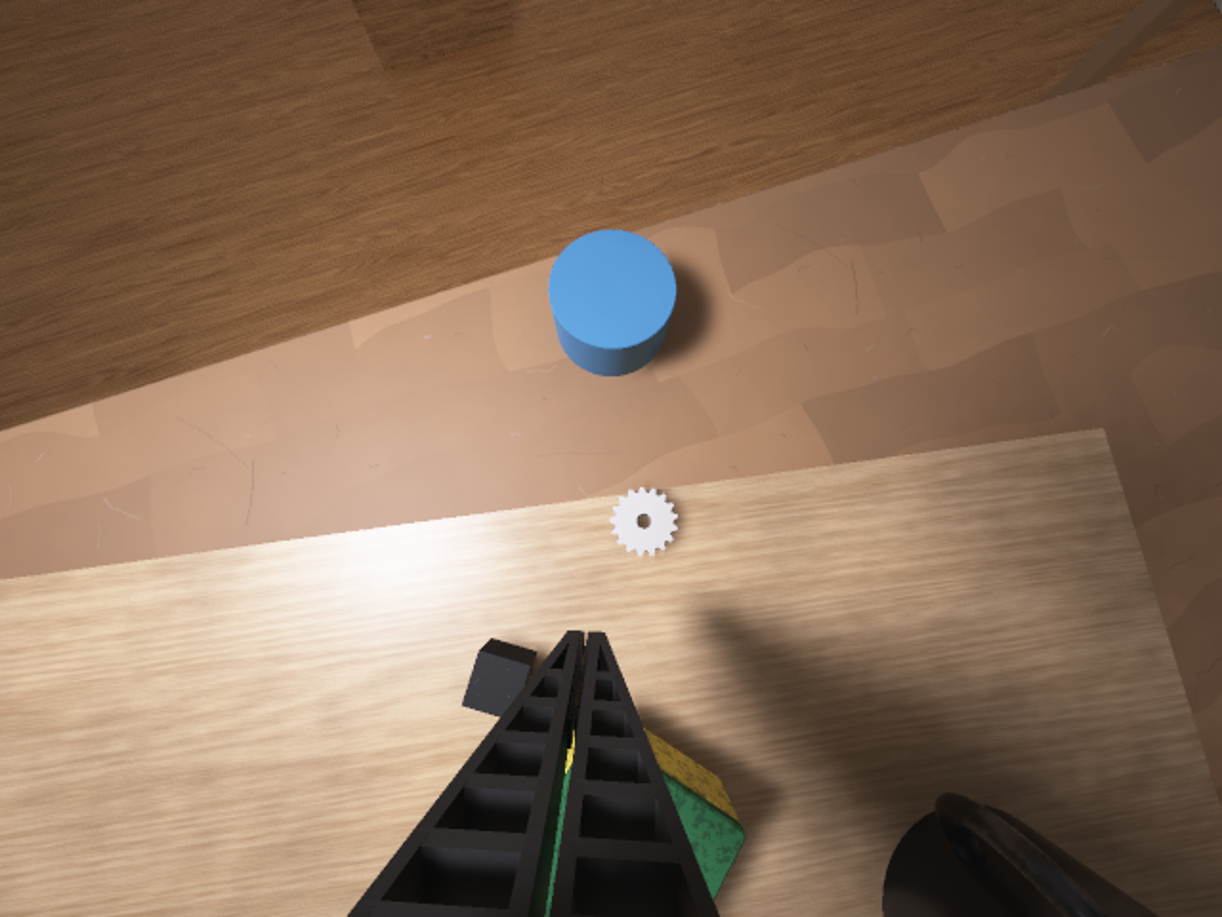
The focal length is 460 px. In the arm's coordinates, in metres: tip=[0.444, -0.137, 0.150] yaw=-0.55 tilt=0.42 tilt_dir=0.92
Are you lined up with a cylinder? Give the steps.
Cylinder: pixel (611, 300)
Going straight down, the gripper lands at: (591, 603)
Offset right in the image ≈ 0.003 m
Offset up in the image ≈ 0.141 m
Image right, in the arm's axes = (cos(yaw), sin(yaw)) = (cos(-0.55), sin(-0.55)) = (0.853, -0.523)
Image up, in the arm's axes = (-sin(yaw), cos(yaw)) = (0.523, 0.853)
Move = offset right × image right + offset up × image up = 0.003 × (0.853, -0.523) + 0.141 × (0.523, 0.853) = (0.076, 0.119) m
New position = tip + move = (0.444, -0.137) + (0.076, 0.119) = (0.520, -0.018) m
Distance to move = √(0.076² + 0.119²) = 0.141 m
Lined up (within 0.02 m)? 0.141 ≥ 0.02, so no
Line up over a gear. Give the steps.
Gear: pixel (655, 526)
Going straight down, the gripper lands at: (591, 603)
Offset right in the image ≈ 0.030 m
Offset up in the image ≈ 0.039 m
Image right, in the arm's axes = (cos(yaw), sin(yaw)) = (cos(-0.55), sin(-0.55)) = (0.853, -0.523)
Image up, in the arm's axes = (-sin(yaw), cos(yaw)) = (0.523, 0.853)
Move = offset right × image right + offset up × image up = 0.030 × (0.853, -0.523) + 0.039 × (0.523, 0.853) = (0.046, 0.018) m
New position = tip + move = (0.444, -0.137) + (0.046, 0.018) = (0.490, -0.119) m
Distance to move = √(0.046² + 0.018²) = 0.049 m
Lined up already (within 0.02 m)? 0.049 ≥ 0.02, so no
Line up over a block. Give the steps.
Block: pixel (499, 677)
Going straight down, the gripper lands at: (591, 603)
Offset right in the image ≈ -0.038 m
Offset up in the image ≈ -0.029 m
Image right, in the arm's axes = (cos(yaw), sin(yaw)) = (cos(-0.55), sin(-0.55)) = (0.853, -0.523)
Image up, in the arm's axes = (-sin(yaw), cos(yaw)) = (0.523, 0.853)
Move = offset right × image right + offset up × image up = -0.038 × (0.853, -0.523) + (-0.029) × (0.523, 0.853) = (-0.048, -0.005) m
New position = tip + move = (0.444, -0.137) + (-0.048, -0.005) = (0.396, -0.142) m
Distance to move = √((-0.048)² + (-0.005)²) = 0.048 m
Lined up already (within 0.02 m)? 0.048 ≥ 0.02, so no
